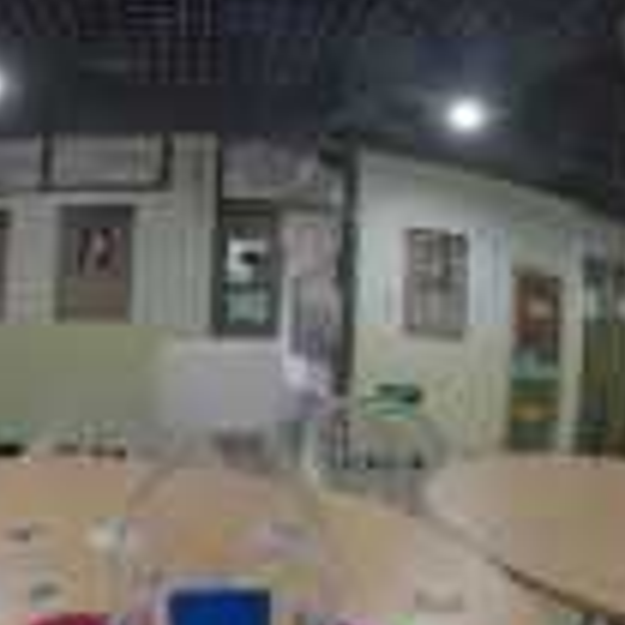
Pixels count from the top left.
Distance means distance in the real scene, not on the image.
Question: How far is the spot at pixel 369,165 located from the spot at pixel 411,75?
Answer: 4.2ft

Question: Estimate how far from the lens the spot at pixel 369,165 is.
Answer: 13.6ft

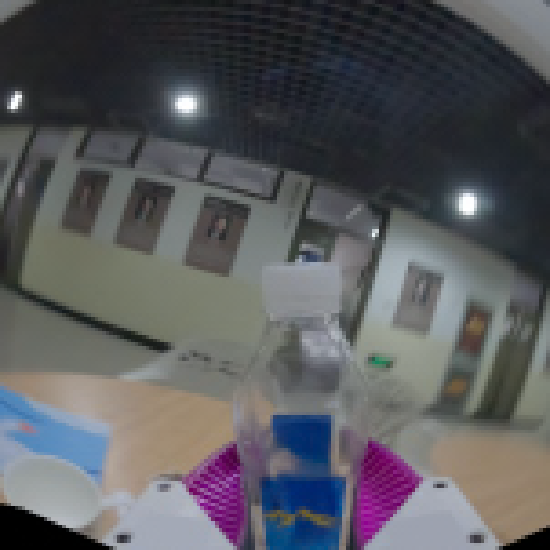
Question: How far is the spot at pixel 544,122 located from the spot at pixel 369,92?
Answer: 4.2ft

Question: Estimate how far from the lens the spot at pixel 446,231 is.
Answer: 12.6ft

